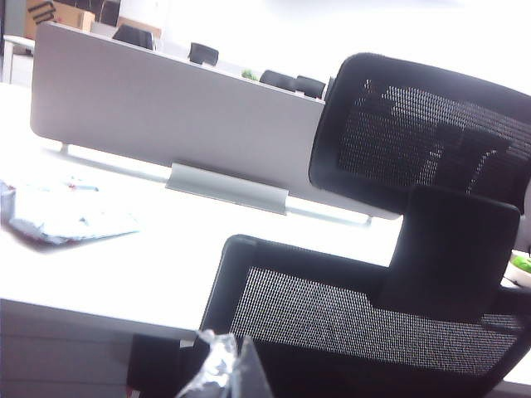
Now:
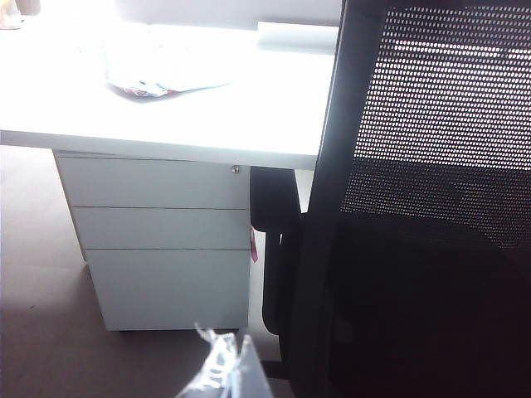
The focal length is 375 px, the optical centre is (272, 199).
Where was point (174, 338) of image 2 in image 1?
out of view
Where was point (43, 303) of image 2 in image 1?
out of view
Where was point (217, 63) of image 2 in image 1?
[126, 208]
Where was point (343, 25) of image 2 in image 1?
[221, 269]
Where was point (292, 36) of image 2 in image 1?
[202, 180]
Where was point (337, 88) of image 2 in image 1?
[213, 307]
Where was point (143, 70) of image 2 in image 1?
[49, 216]
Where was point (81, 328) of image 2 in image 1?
out of view
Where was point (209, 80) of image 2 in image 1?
[113, 230]
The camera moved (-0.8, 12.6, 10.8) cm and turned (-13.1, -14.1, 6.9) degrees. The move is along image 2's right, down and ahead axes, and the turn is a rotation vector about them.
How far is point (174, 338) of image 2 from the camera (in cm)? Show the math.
Match in image 1: out of view, so can't triangulate
Estimated depth ≈ 114.4 cm
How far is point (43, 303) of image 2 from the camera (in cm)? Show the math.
Match in image 1: out of view, so can't triangulate
Estimated depth ≈ 122.6 cm
